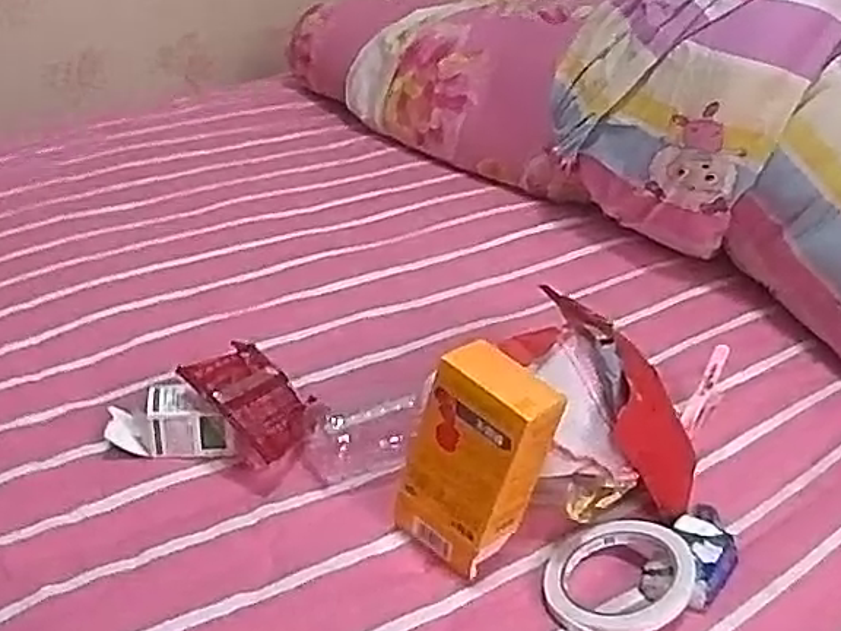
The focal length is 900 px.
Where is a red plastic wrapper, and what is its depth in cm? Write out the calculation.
Pixel: (265, 417)
Edges: (219, 356), (286, 455)
Apparent span = √((286 - 219)² + (455 - 356)²) = 120 px
Real span ≈ 9.4 cm
Depth = focal length × real span / apparent span = 900 × 9.4 / 120 = 70.5 cm
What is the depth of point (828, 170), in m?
0.787
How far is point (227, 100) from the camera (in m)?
1.485
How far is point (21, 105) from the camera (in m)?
1.624
